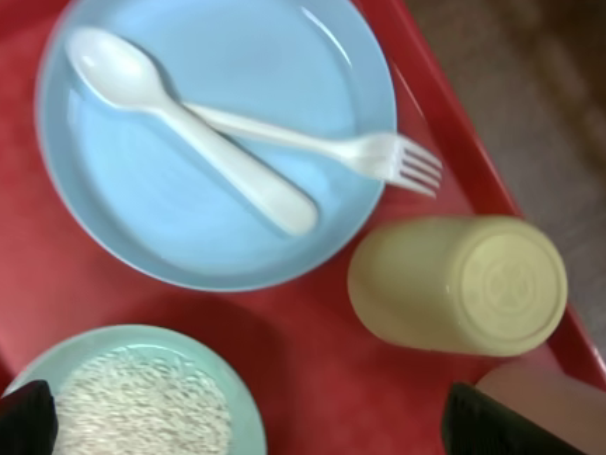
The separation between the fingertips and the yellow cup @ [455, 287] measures 11.4cm.
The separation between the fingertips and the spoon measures 17.5cm.
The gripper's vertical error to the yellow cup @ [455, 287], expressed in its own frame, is 2.0cm down.
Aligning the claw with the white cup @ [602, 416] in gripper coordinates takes 15.4cm right and 8.2cm down.
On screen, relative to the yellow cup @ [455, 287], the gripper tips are lower.
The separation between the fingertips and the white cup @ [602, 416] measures 18.9cm.
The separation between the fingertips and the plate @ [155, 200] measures 16.7cm.
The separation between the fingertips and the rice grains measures 15.4cm.
